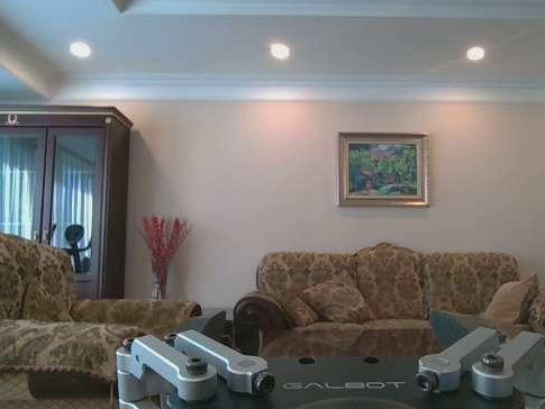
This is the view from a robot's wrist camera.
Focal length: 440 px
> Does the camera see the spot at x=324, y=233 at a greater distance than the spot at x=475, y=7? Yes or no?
yes
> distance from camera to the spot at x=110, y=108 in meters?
3.31
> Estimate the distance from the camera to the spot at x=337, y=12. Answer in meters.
2.76
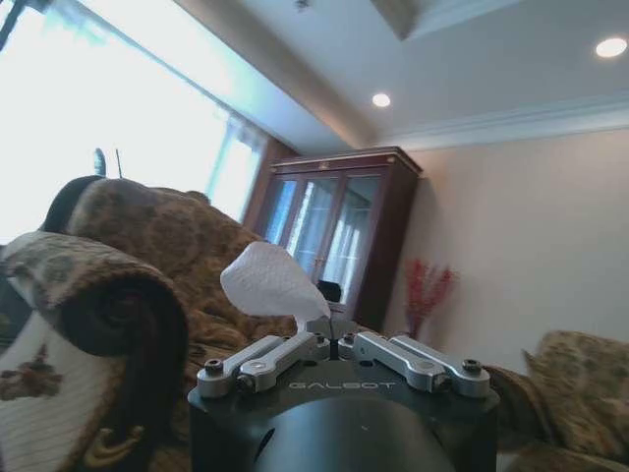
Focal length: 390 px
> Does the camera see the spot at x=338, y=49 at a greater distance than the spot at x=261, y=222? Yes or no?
no
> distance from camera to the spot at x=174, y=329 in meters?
0.85
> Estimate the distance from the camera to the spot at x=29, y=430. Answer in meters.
0.89
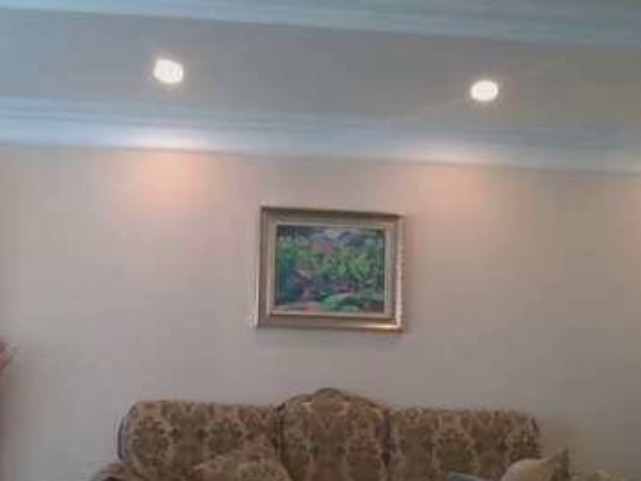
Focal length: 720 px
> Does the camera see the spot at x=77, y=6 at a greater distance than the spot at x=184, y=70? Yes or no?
no
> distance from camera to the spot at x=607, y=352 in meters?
3.87
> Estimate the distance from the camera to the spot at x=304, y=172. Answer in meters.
3.78
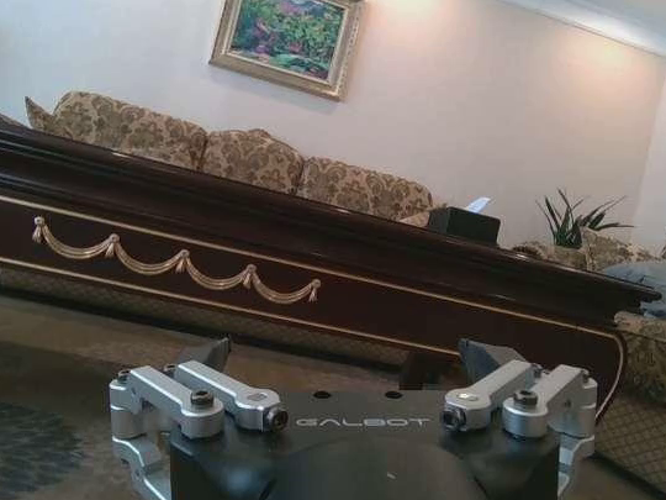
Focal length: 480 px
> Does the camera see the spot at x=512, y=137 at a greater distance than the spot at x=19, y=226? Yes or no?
yes
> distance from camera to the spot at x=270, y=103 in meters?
2.68
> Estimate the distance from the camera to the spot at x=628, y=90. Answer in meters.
3.12
